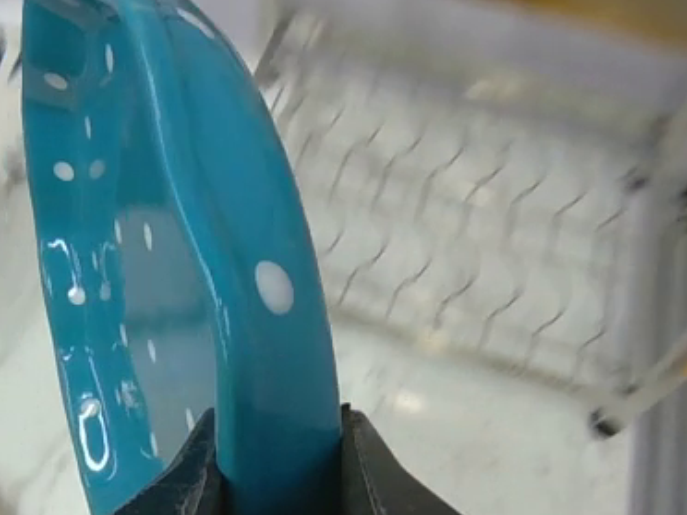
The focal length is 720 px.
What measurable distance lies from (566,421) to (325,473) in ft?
1.74

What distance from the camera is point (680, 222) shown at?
0.73 meters

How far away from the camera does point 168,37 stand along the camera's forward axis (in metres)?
0.11

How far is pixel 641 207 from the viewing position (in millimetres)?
713

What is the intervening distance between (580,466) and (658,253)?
228 mm

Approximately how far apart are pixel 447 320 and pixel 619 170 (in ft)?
0.82

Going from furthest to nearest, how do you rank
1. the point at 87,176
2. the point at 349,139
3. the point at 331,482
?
the point at 349,139
the point at 87,176
the point at 331,482

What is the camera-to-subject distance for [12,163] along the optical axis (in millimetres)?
664

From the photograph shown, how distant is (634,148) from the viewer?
0.74 meters

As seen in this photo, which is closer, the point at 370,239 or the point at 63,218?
the point at 63,218

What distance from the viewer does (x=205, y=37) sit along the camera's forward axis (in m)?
0.12

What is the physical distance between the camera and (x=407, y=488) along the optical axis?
97 millimetres

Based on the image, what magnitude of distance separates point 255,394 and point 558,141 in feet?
2.28

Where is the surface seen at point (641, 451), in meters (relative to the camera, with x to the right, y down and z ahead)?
(0.242, 0.158, 0.586)

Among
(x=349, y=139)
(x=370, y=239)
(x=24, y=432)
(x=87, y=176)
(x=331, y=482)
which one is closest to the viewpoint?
(x=331, y=482)

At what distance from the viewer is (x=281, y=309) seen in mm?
107

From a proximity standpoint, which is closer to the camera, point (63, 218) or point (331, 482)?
point (331, 482)

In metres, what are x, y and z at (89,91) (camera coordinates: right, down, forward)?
(-0.074, -0.048, 0.210)

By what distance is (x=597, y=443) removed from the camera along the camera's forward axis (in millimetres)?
584

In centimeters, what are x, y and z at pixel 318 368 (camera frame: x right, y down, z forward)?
(-0.4, 1.7, 11.2)

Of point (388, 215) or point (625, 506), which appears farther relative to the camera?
point (388, 215)

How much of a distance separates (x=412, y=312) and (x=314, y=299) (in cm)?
52.3

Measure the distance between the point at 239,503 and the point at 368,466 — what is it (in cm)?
2.2
